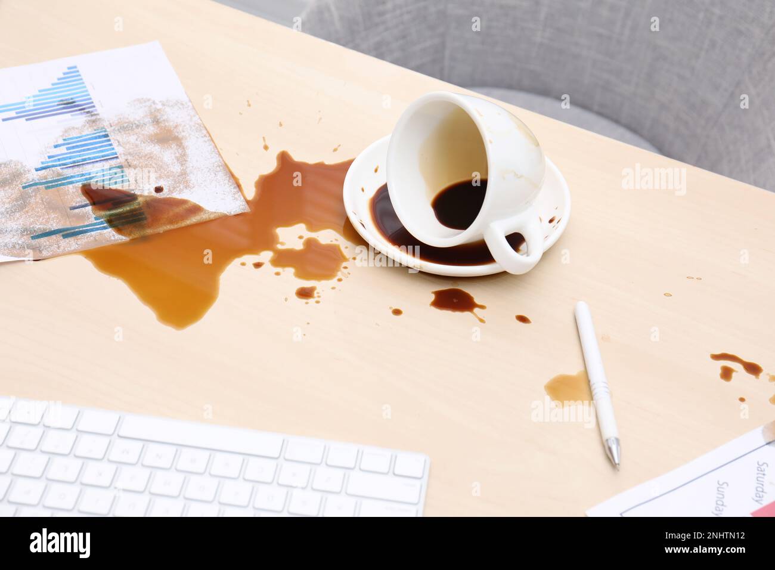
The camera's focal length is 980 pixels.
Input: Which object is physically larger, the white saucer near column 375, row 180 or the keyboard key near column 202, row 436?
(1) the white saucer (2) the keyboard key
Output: (1) the white saucer
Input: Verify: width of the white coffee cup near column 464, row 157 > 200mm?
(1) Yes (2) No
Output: (2) No
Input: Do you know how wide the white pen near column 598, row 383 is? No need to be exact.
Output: 11mm
